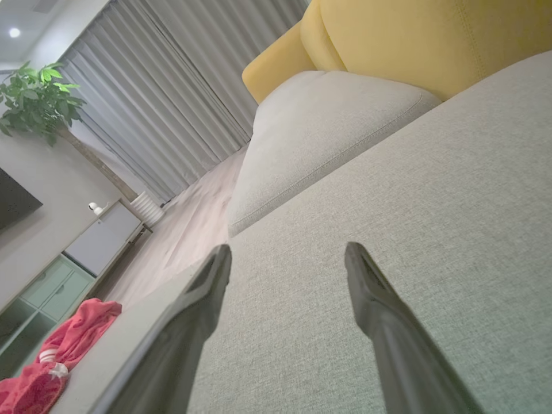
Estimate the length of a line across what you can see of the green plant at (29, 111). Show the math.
Actual span ≈ 74.7 cm
Endpoints: (4, 133), (63, 82)
Span in pixels = √((63 − 4)² + (133 − 82)²) = 78 px
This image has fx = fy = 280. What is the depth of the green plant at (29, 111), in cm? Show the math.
Depth = focal length × actual span / span in pixels = 280 × 74.7 / 78 = 268.2 cm
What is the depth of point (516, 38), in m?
0.440
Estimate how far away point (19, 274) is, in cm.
213.2
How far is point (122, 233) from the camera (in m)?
2.766
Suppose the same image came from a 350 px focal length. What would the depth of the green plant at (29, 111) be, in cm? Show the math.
Depth = focal length × actual span / span in pixels = 350 × 74.7 / 78 = 335.2 cm
